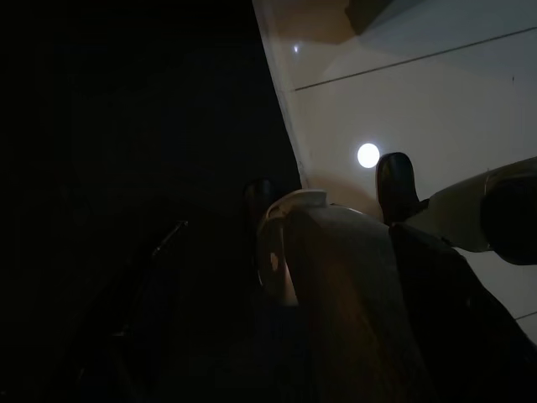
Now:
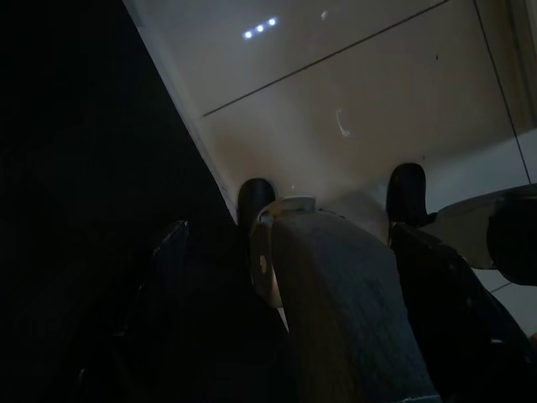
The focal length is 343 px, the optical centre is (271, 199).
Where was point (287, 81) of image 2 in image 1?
[372, 75]
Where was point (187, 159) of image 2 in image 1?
[273, 127]
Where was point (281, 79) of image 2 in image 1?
[367, 71]
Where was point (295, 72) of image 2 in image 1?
[380, 68]
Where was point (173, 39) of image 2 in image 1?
[280, 16]
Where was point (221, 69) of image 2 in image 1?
[318, 52]
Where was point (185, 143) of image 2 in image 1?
[274, 112]
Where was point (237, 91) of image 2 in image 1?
[327, 74]
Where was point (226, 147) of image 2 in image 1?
[308, 123]
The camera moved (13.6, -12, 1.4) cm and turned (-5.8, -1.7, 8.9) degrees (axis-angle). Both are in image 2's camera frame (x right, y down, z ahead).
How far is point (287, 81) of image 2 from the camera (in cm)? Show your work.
Match in image 1: (372, 75)
Lens distortion: small
With the camera's turn undone = (372, 75) rotated by (5.8, 1.7, -8.9) degrees = (364, 17)
Disparity in x = 364 - 287 = 77 px
Pixels from centre = 364 - 271 = 93 px
Depth = (focal length · move right - pixels from centre · move ahead) / disparity = (343 · 13.6 - 93 · 1.4) / 77 = (4664.8 - 130.2) / 77 = 4534.6 / 77 = 58.9 cm
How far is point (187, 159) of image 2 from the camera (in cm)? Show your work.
Match in image 1: (273, 127)
Lens distortion: small
With the camera's turn undone = (273, 127) rotated by (5.8, 1.7, -8.9) degrees = (269, 90)
Disparity in x = 269 - 187 = 82 px
Pixels from centre = 269 - 271 = -2 px
Depth = (focal length · move right - pixels from centre · move ahead) / disparity = (343 · 13.6 - (-2) · 1.4) / 82 = (4664.8 - (-2.8)) / 82 = 4667.6 / 82 = 56.9 cm
